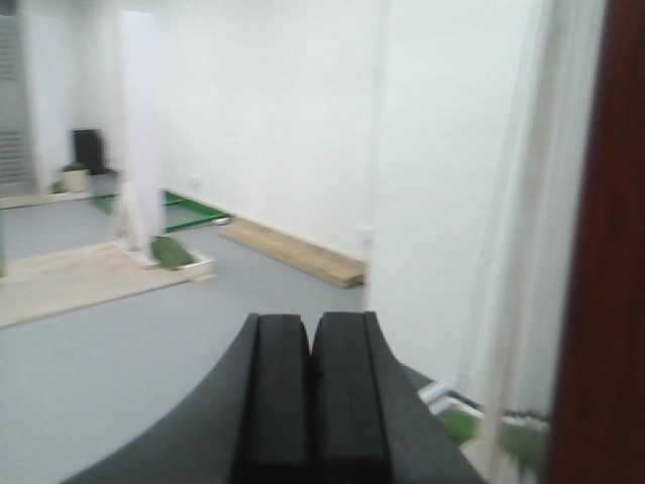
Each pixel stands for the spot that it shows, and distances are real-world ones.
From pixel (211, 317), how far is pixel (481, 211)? Approximately 140 centimetres
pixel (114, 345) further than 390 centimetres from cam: No
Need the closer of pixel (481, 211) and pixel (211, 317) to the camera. Pixel (481, 211)
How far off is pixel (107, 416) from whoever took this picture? Approximately 178 centimetres
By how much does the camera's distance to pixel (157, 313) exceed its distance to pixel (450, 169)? Approximately 66 centimetres
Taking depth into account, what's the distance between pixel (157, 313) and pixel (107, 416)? Approximately 77 centimetres
